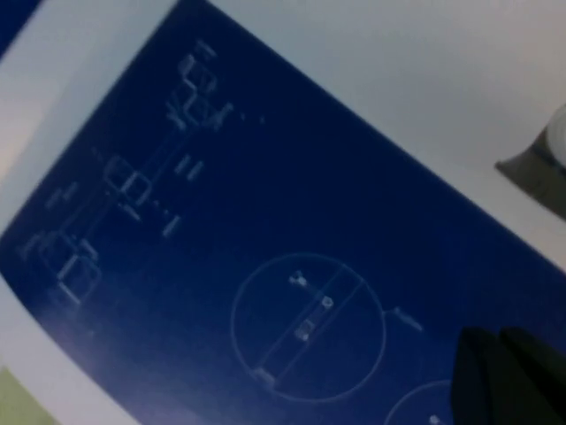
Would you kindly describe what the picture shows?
A dark blue sheet with faint, technical-looking line drawings lies at an angle on a pale surface, with a dark shape at the lower right and part of a whitish object at the right edge.
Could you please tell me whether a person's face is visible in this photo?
No, there isn't one.
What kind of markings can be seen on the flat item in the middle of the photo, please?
It has thin, pale lines forming a circle with parallel lines across it, along with small boxy outlines.
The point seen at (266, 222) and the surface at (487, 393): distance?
Around 93 millimetres.
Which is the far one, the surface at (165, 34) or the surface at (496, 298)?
The surface at (165, 34).
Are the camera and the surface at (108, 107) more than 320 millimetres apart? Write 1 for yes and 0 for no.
0
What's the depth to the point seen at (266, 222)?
Around 170 millimetres.
